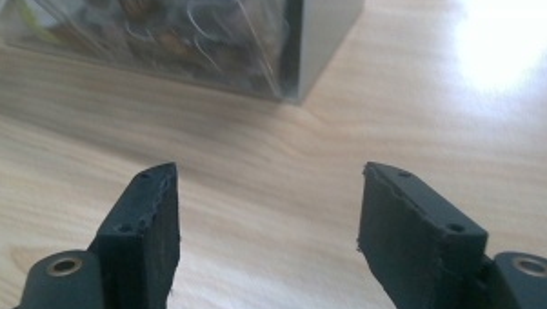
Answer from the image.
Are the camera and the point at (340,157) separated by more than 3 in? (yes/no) yes
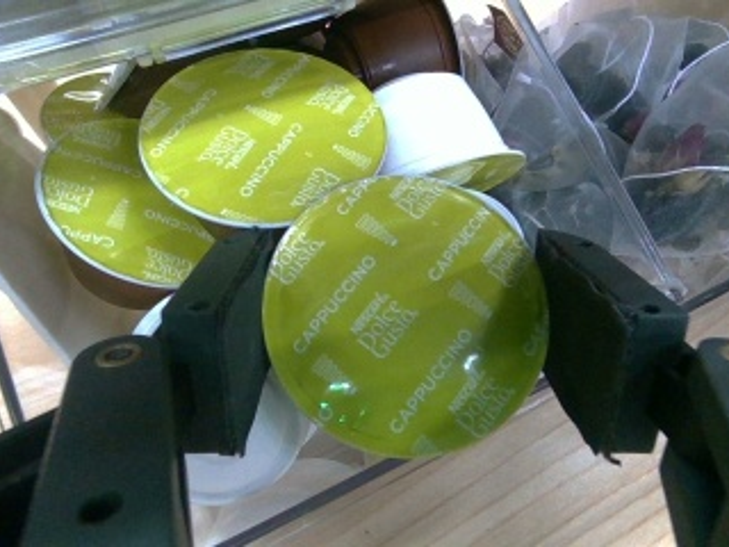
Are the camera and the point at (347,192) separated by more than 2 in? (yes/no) yes
